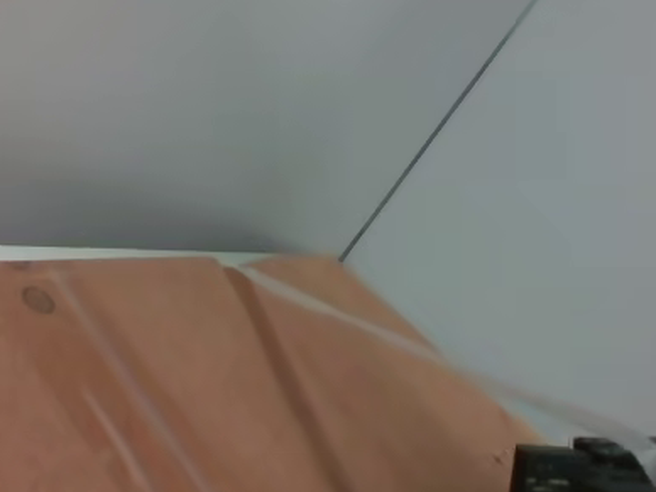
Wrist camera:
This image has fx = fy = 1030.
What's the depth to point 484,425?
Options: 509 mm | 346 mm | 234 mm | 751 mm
751 mm
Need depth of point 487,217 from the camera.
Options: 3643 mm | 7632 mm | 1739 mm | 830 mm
830 mm
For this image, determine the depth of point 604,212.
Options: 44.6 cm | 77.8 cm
77.8 cm
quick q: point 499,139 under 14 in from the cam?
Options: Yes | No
No
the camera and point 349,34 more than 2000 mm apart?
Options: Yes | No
No
